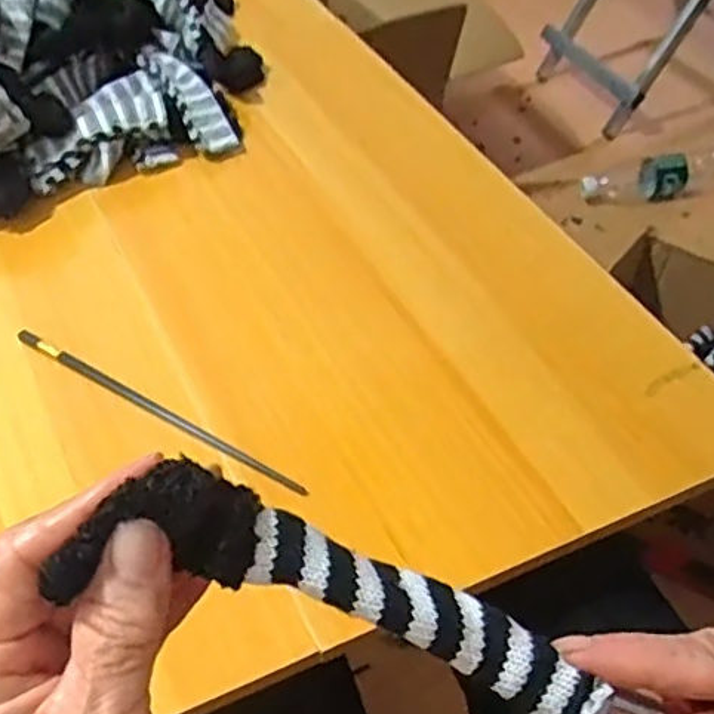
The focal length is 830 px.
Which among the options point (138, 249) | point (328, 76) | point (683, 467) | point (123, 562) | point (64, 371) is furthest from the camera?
point (328, 76)

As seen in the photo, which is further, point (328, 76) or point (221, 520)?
point (328, 76)

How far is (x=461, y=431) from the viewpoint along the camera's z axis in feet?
1.669

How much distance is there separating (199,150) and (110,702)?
57.8cm

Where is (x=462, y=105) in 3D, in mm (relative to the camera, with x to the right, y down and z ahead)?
(194, -460, 1677)

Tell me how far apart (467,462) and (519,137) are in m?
1.259

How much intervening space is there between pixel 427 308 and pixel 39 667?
1.330ft

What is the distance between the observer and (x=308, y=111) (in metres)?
0.758

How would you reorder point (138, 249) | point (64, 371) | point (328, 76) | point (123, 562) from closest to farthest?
point (123, 562) → point (64, 371) → point (138, 249) → point (328, 76)

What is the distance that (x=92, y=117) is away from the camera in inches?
26.83

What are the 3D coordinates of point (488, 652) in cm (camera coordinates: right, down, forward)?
(3.8, 8.6, 23.4)

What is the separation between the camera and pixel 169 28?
0.784m

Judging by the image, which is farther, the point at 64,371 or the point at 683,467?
the point at 64,371

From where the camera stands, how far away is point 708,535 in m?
0.906

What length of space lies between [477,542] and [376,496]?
63mm

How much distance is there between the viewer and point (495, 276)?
1.949 feet

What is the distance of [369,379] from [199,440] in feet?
0.385

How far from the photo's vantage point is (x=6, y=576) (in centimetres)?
20.9

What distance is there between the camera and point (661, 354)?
548 mm

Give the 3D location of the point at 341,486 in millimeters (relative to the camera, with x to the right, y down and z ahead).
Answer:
(-9, 76, 480)

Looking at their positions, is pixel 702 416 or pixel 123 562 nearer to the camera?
pixel 123 562

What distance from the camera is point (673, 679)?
231mm

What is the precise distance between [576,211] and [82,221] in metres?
1.001
